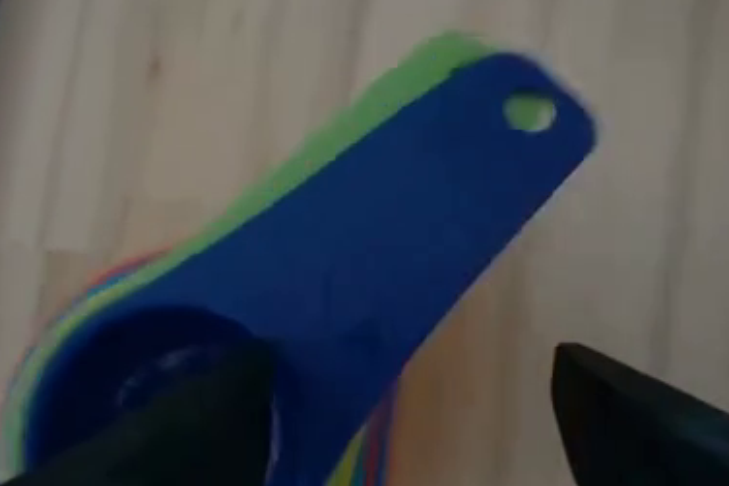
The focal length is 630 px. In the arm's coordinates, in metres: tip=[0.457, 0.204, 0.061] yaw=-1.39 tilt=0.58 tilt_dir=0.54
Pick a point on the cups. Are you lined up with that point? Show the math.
Cups: at (326, 318)
Where the gripper would land: (461, 379)
Gap right in the image ≈ -0.015 m
Gap up in the image ≈ 0.009 m
Image right, in the arm's axes = (cos(yaw), sin(yaw)) = (cos(-1.39), sin(-1.39)) = (0.180, -0.984)
Image up, in the arm's axes = (-sin(yaw), cos(yaw)) = (0.984, 0.180)
Move = gap right × image right + gap up × image up = -0.015 × (0.180, -0.984) + 0.009 × (0.984, 0.180) = (0.006, 0.016) m
Target = tip + move = (0.457, 0.204) + (0.006, 0.016) = (0.463, 0.220) m
Length of the move = √(0.006² + 0.016²) = 0.017 m
Lined up (within 0.02 m)? 0.017 < 0.02, so yes
